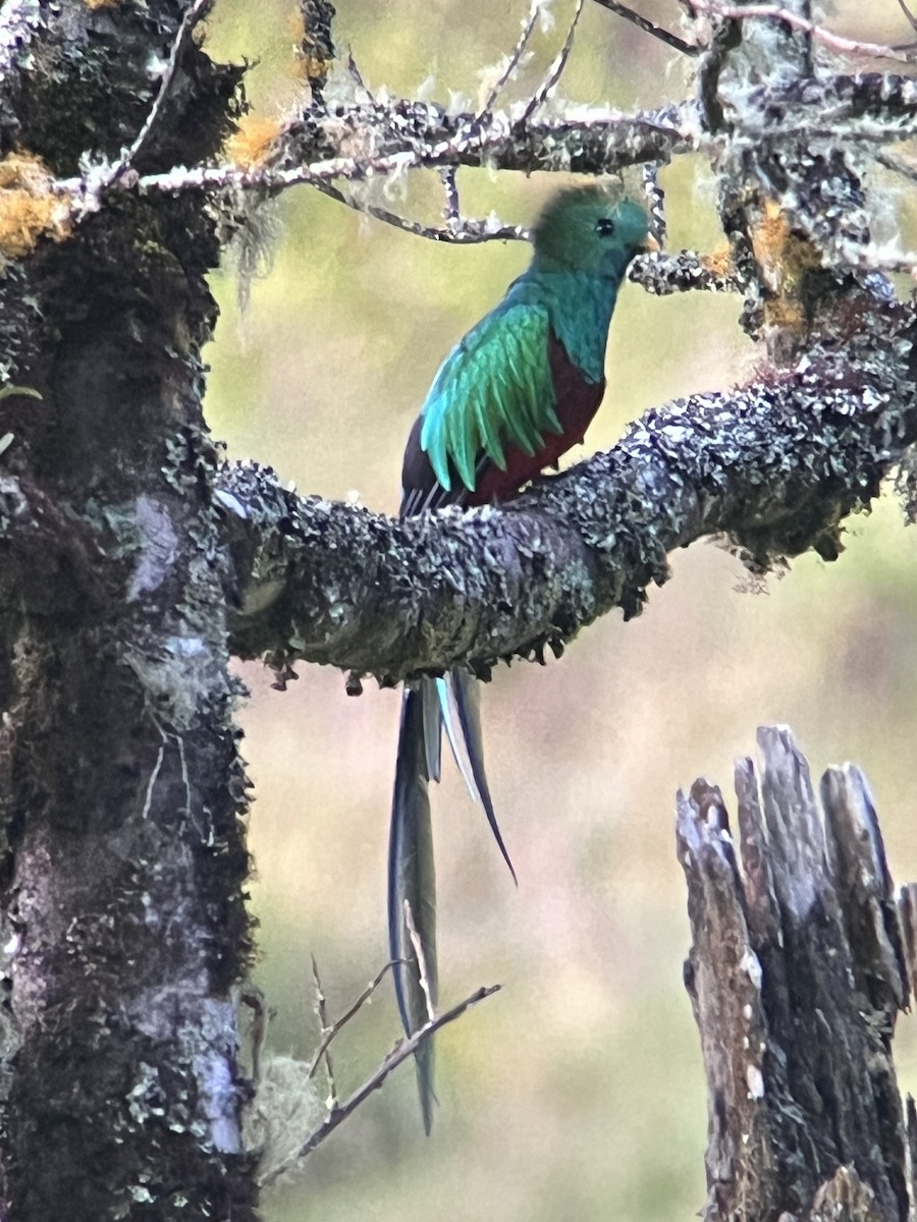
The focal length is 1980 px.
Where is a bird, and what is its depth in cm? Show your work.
Location: (490, 463)
Edges: (424, 1130), (571, 191)
Apparent size = sqrt((571 - 424)^2 + (1130 - 191)^2) = 950 px
True size ≈ 66.4 cm
Depth = focal length * true size / apparent size = 1980 * 66.4 / 950 = 138.4 cm
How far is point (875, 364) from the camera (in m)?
1.287
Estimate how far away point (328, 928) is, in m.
1.539
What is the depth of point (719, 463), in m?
1.229
